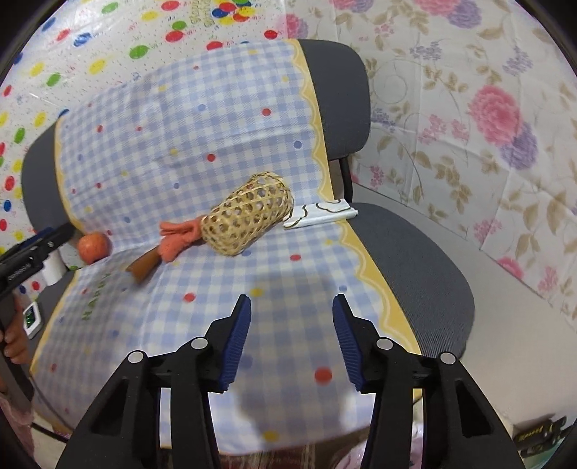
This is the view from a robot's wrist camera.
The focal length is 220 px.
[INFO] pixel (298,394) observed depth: 16.0 cm
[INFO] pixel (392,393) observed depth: 5.1 cm
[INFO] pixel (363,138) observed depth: 38.8 cm
